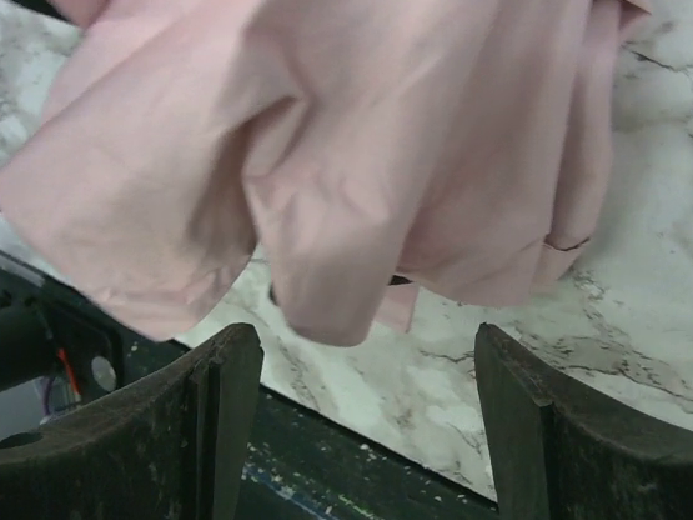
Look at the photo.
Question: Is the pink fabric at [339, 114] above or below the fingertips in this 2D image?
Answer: above

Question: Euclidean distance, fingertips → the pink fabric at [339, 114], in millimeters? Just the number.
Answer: 60

